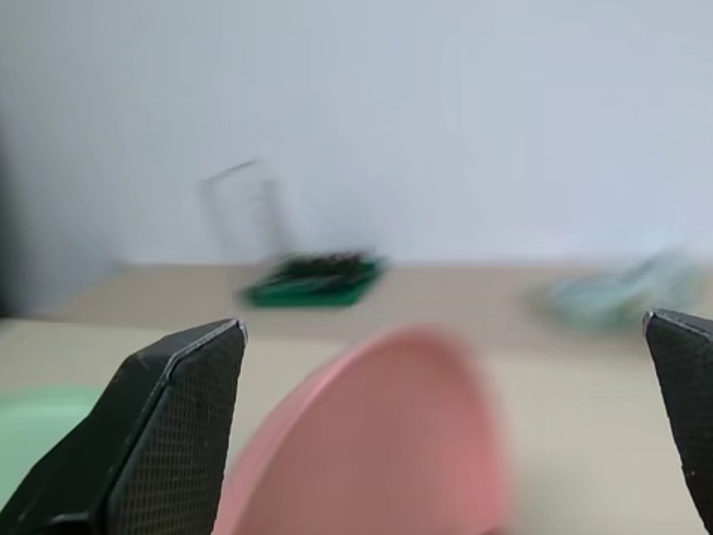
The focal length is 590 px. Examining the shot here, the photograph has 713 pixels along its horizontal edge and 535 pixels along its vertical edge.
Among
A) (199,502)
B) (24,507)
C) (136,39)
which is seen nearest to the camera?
(24,507)

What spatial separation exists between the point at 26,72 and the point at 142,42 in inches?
9.01

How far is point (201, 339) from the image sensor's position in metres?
0.084

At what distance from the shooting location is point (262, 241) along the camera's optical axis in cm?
80.4

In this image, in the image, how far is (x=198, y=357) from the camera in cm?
8.0

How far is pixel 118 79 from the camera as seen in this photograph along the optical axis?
834 mm

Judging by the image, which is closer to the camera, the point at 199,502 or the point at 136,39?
the point at 199,502

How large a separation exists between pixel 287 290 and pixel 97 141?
1.333 ft

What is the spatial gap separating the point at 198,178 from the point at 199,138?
57 mm

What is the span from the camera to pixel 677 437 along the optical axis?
0.088 metres

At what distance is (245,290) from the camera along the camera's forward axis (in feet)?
2.407

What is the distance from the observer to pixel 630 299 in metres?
0.489

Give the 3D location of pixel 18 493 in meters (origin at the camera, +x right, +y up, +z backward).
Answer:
(-0.033, -0.022, -0.058)

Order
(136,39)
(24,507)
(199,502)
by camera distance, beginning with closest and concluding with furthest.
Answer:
(24,507) < (199,502) < (136,39)

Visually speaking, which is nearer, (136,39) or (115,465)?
(115,465)

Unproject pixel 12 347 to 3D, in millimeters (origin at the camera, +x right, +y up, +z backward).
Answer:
(-446, -105, -779)

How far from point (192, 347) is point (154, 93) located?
0.815 meters

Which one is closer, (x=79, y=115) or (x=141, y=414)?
(x=141, y=414)

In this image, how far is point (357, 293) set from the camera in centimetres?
69.2

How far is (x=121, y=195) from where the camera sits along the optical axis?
0.909 meters

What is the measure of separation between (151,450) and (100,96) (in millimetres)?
898

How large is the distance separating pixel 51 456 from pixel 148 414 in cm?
1.0

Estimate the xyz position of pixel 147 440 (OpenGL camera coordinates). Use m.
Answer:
(-0.023, -0.019, -0.064)
